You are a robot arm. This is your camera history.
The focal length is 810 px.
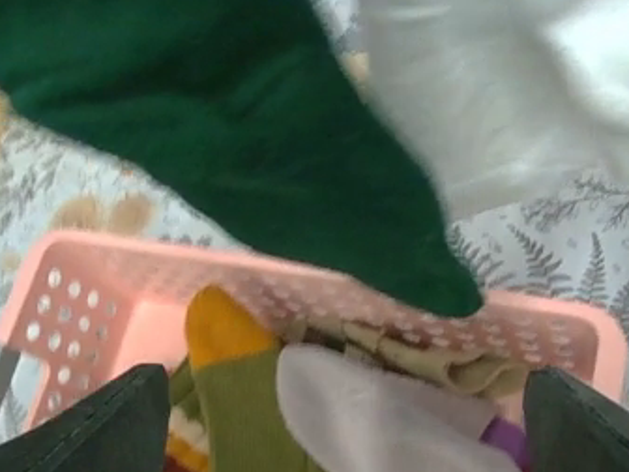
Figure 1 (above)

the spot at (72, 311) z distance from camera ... 0.44 m
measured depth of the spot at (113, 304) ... 0.47 m
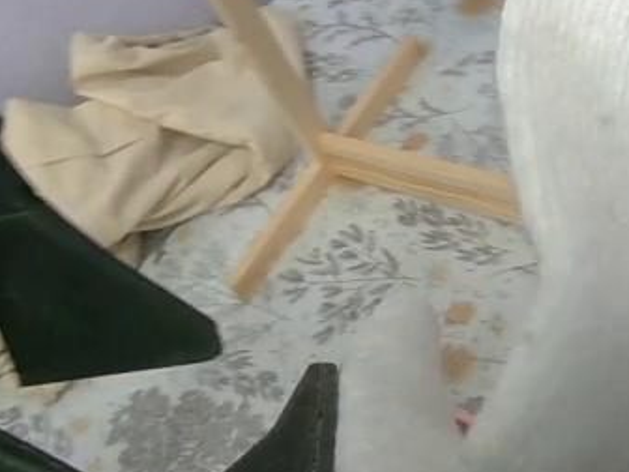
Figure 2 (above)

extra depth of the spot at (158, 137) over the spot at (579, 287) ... 0.66 m
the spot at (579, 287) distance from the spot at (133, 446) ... 0.57 m
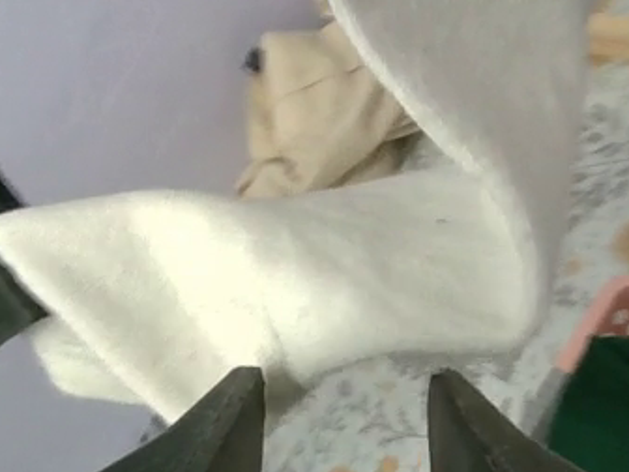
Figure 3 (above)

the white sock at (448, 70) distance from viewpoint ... 0.15 m
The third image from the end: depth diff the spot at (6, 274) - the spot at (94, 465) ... 0.43 m
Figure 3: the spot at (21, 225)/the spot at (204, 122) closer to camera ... the spot at (21, 225)
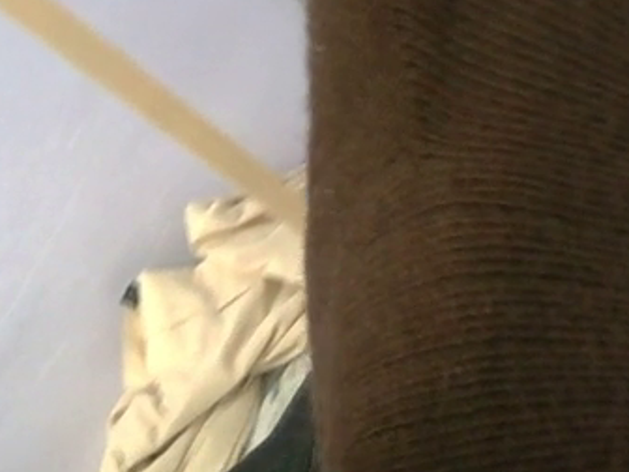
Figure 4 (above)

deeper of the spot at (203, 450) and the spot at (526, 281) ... the spot at (203, 450)
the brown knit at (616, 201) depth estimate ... 0.09 m
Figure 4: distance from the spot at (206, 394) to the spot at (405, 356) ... 0.70 m
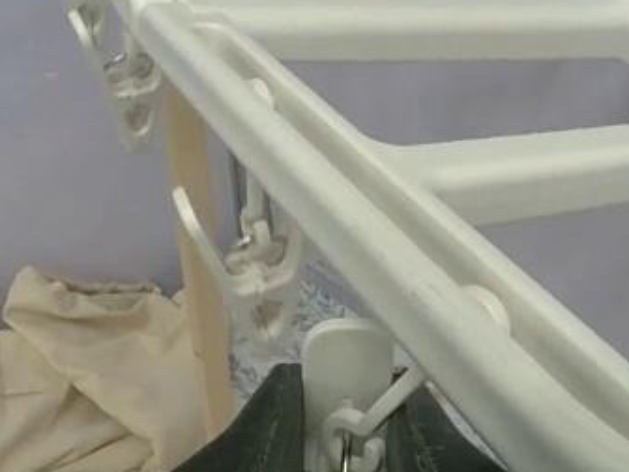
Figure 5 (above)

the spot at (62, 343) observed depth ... 0.76 m
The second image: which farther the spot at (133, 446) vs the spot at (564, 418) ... the spot at (133, 446)
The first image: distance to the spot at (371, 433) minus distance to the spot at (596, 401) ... 0.18 m
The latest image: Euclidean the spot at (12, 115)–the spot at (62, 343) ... 0.21 m
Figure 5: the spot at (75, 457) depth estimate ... 0.69 m
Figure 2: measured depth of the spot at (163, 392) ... 0.63 m
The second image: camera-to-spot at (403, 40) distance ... 0.72 m
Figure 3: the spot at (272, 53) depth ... 0.78 m
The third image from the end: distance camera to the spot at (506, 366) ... 0.57 m
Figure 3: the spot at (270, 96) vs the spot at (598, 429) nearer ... the spot at (598, 429)
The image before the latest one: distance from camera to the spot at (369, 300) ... 0.09 m
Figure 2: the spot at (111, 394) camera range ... 0.65 m
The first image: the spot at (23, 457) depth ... 0.10 m
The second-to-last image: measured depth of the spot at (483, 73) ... 0.09 m
